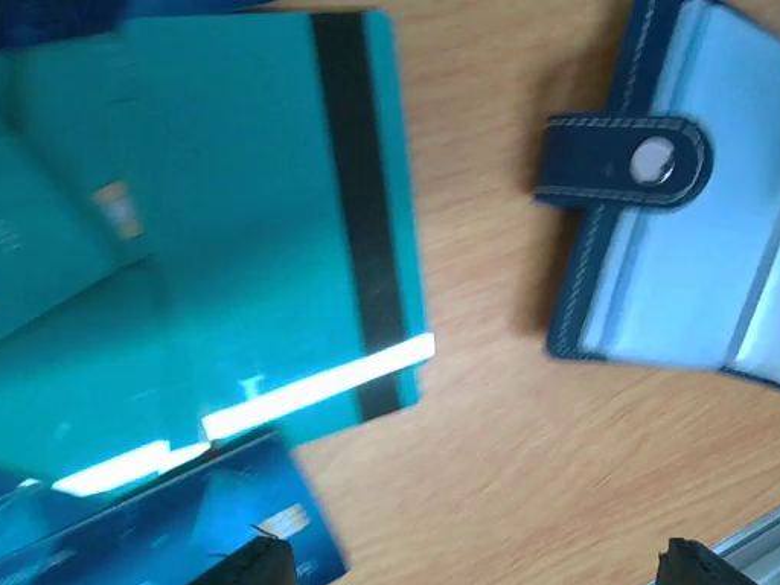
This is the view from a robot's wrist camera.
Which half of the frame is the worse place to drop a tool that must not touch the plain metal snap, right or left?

right

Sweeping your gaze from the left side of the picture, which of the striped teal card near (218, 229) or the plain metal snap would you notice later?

the plain metal snap

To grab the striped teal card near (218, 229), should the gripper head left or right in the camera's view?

left

